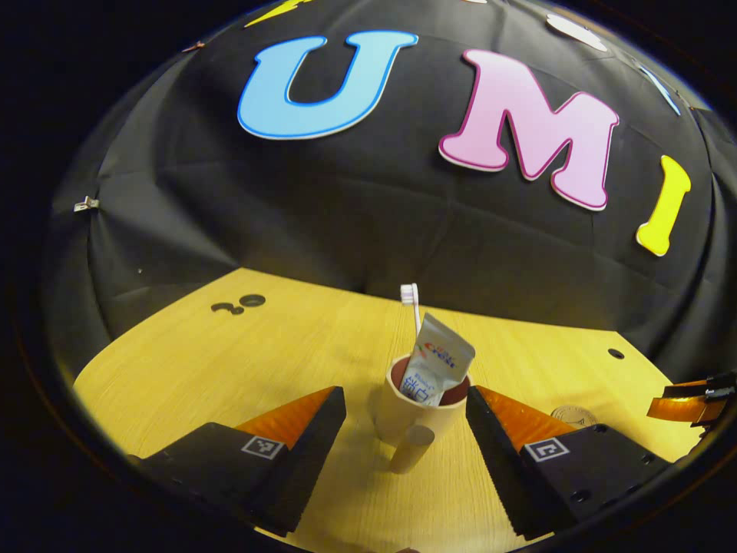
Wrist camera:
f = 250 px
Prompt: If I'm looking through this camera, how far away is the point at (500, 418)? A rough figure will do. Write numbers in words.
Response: Nine centimetres

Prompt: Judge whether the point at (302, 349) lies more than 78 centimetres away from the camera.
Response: Nope

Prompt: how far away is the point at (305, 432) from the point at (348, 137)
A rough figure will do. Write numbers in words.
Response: Forty-three centimetres

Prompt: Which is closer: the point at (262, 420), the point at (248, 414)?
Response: The point at (262, 420)

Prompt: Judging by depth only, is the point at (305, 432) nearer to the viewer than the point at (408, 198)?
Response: Yep

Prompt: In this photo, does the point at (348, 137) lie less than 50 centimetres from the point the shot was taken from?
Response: Yep

